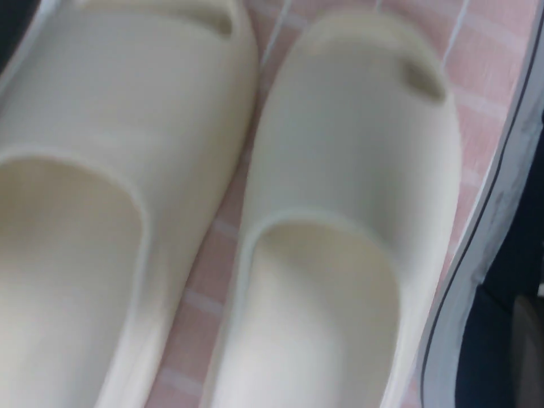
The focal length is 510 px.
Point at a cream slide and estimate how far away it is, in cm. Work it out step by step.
Location: (352, 190)
Edges: (244, 201), (447, 242)
Span in the image = √((447 - 244)² + (242 - 201)²) = 207 px
Physical span ≈ 9.5 cm
Depth = focal length × physical span / span in the image = 510 × 9.5 / 207 = 23.4 cm
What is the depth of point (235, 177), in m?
0.289
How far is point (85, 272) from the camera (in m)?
0.268
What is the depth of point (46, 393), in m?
0.261
